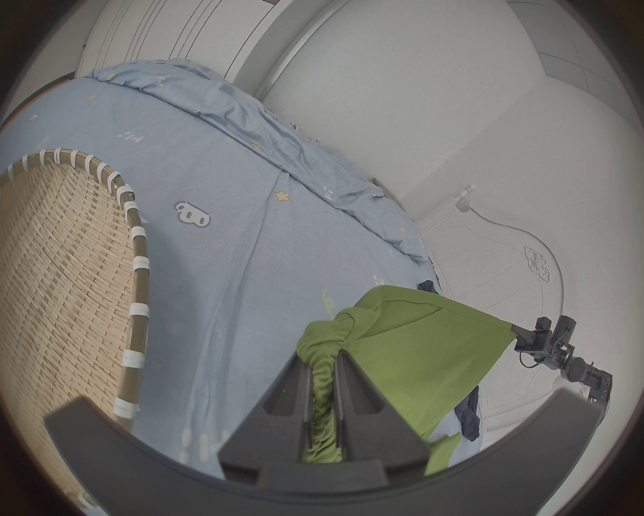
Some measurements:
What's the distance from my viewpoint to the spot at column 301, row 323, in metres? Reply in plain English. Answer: From where the picture was taken, the spot at column 301, row 323 is about 0.216 m away.
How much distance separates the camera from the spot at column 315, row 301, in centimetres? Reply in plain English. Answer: In camera coordinates, the spot at column 315, row 301 has a depth of 25.3 cm.
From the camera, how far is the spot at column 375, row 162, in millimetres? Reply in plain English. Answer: The depth of the spot at column 375, row 162 is 1377 mm.
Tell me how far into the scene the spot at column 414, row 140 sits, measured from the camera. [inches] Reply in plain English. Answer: Measured from the camera, the spot at column 414, row 140 is 47.7 in away.
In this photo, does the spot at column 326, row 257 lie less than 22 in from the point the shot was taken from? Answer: yep
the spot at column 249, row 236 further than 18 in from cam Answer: nope
